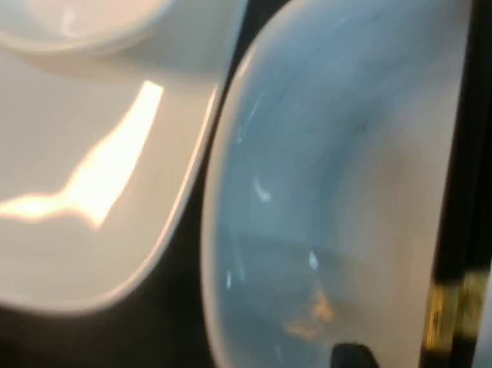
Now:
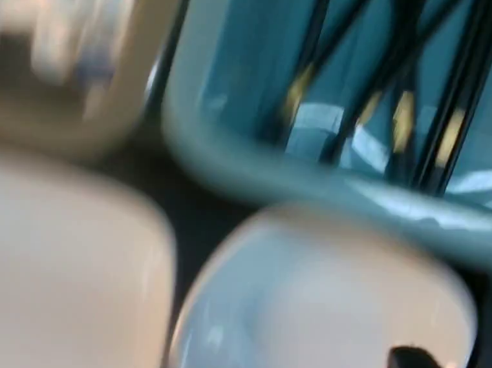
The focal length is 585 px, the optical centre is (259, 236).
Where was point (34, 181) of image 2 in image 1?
out of view
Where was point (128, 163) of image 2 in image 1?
out of view
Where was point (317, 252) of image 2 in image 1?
out of view
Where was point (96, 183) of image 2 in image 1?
out of view
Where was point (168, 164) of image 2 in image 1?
out of view
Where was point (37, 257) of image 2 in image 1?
out of view
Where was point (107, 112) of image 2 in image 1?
out of view
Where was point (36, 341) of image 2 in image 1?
out of view
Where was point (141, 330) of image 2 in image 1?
out of view
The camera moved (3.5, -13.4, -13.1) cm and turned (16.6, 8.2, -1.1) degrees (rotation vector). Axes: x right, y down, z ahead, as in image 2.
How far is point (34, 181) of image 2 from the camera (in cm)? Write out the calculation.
Match in image 1: out of view, so can't triangulate
Depth by eye ≈ 27.0 cm
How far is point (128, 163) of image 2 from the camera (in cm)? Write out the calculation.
Match in image 1: out of view, so can't triangulate
Depth by eye ≈ 29.0 cm
